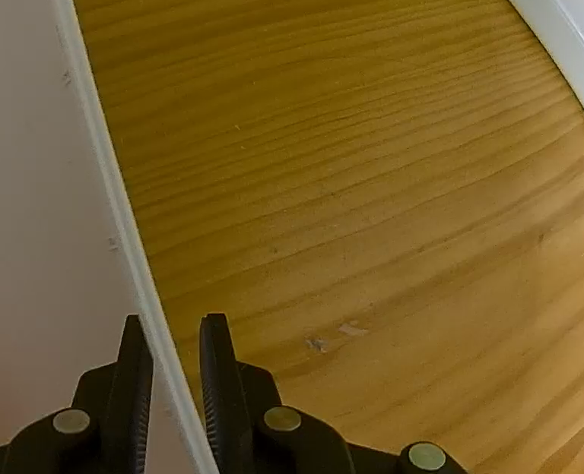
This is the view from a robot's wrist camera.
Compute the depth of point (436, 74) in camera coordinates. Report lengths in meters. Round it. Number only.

0.27

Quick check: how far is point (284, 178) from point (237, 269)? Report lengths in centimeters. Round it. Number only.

5

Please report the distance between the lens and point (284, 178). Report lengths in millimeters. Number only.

236

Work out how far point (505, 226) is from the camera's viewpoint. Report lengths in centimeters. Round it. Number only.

28

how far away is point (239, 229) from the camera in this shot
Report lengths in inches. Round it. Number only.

9

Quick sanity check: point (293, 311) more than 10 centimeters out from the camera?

yes

